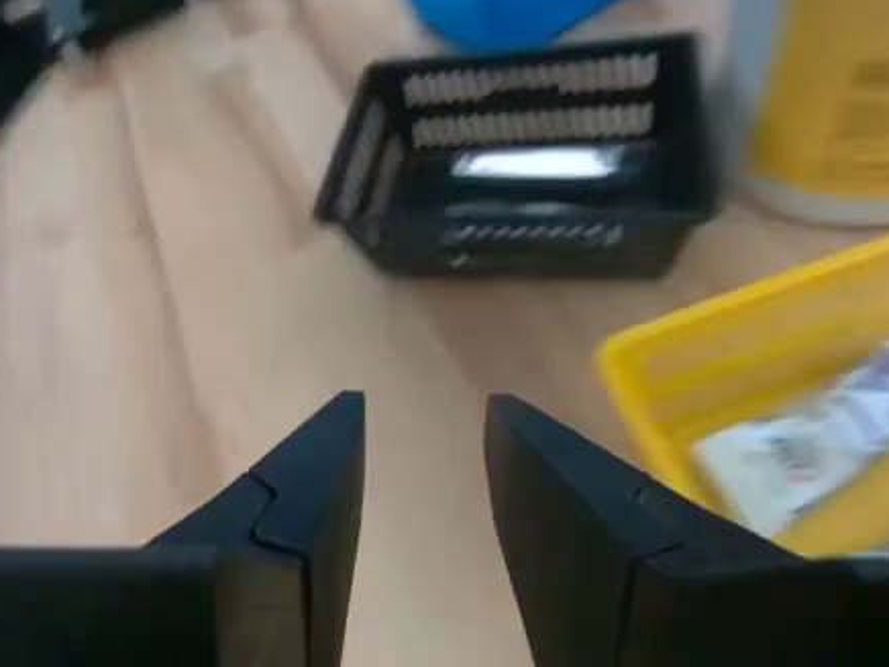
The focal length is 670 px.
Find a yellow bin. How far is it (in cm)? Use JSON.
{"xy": [702, 370], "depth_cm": 21.7}
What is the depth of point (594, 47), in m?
0.300
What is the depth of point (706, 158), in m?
0.244
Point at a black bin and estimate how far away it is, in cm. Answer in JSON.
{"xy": [523, 166], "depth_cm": 32.4}
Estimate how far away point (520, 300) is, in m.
0.290
